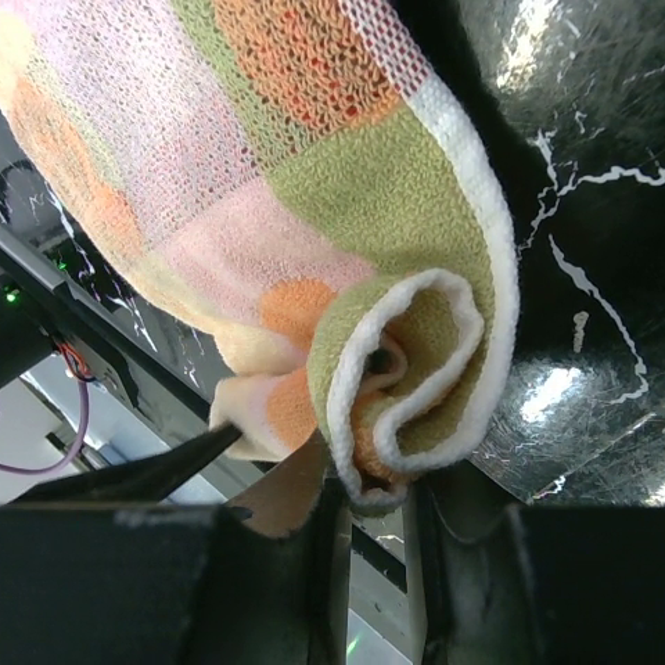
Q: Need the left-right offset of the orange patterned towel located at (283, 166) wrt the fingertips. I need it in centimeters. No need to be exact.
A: left by 2
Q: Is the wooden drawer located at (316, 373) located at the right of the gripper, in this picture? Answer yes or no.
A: not visible
